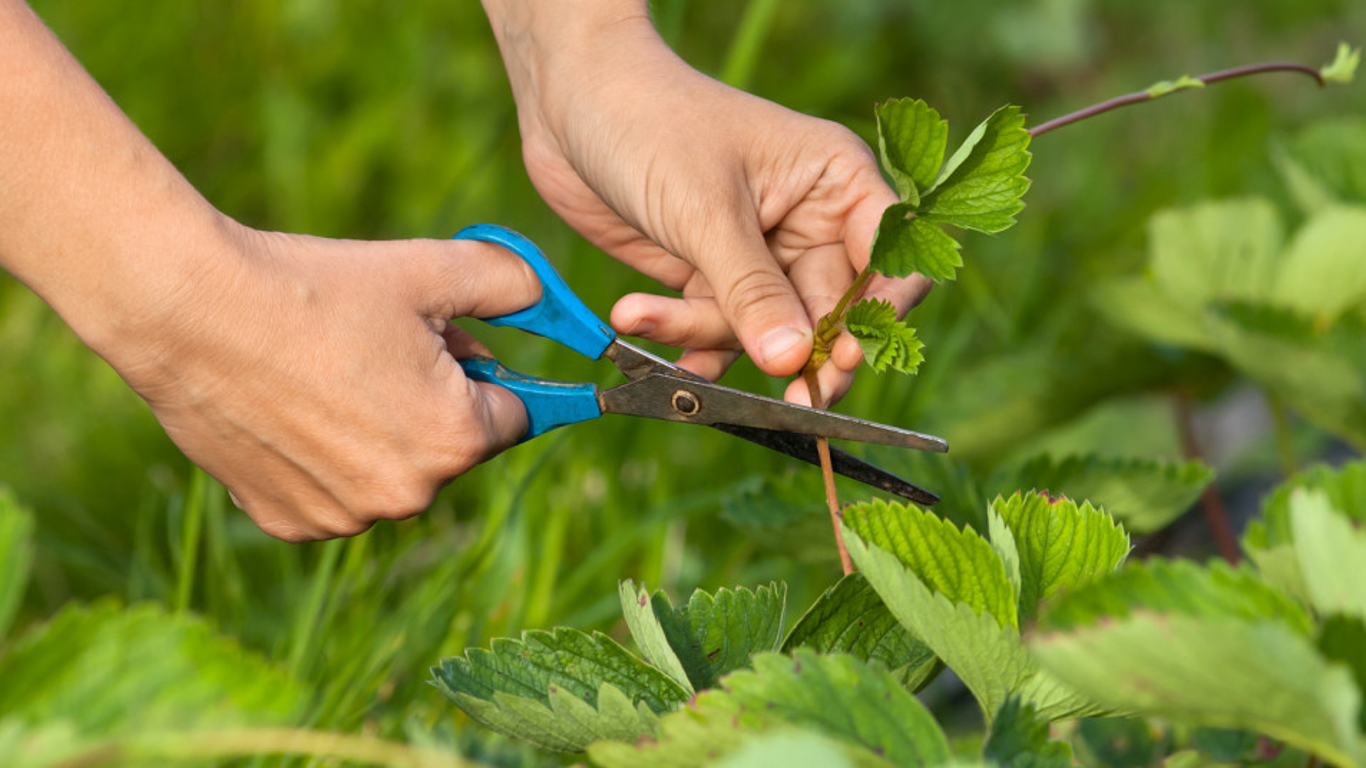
Estimate, in the real 3D scene, the distance from the metal scissor blade at 751,410 to the reddish stem at 1153,96. Round it.
Answer: About 7 in
How long is the metal scissor blade at 751,410? Round it.
Answer: About 5 in
Give me the longest visible dimension of the reddish stem at 1153,96. Round it.
Answer: About 3 in
